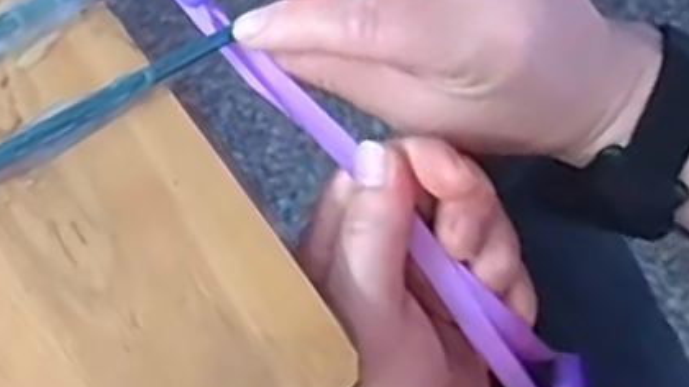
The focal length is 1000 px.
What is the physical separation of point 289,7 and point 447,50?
0.173 feet

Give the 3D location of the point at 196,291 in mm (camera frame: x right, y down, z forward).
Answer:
(-45, 30, 302)

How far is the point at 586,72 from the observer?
0.345m

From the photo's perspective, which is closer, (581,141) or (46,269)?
(46,269)

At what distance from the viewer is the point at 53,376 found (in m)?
0.287

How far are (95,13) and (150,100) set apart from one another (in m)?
0.038

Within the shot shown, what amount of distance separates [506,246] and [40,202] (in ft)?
0.509

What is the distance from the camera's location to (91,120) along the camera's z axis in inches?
12.63

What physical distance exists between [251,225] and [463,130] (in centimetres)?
8.3

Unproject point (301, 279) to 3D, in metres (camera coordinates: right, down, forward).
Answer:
(-0.013, 0.026, 0.306)

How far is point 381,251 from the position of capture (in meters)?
0.324

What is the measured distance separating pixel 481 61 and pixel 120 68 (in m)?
0.117

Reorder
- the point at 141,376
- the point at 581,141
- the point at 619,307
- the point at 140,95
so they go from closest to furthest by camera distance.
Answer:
the point at 141,376
the point at 140,95
the point at 581,141
the point at 619,307

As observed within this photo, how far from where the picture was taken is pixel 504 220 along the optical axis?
13.58 inches

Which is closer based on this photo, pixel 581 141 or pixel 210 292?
pixel 210 292

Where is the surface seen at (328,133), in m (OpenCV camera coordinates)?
(-0.005, -0.020, 0.339)

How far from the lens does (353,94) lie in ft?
1.134

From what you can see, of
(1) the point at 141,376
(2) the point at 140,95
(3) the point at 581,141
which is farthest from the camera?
(3) the point at 581,141

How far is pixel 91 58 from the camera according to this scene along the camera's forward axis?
12.98 inches

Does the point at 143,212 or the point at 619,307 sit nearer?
the point at 143,212

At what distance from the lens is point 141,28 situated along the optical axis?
117.0cm

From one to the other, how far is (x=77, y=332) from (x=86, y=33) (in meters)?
0.105

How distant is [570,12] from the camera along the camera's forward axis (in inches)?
13.13
